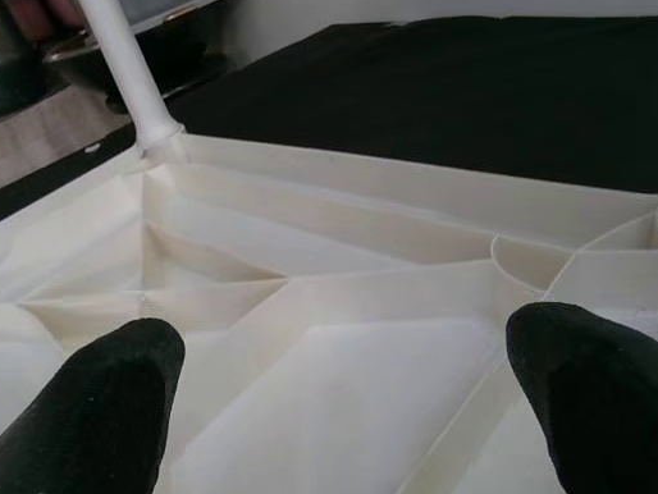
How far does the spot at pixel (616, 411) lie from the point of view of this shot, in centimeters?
7.0 cm

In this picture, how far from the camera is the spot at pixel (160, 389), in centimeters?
8.4 cm

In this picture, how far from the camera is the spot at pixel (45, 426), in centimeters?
6.2 cm

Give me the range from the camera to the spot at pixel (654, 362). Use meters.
0.070 m

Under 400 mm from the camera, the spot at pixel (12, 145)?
Nope

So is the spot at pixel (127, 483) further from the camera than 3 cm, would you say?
Yep

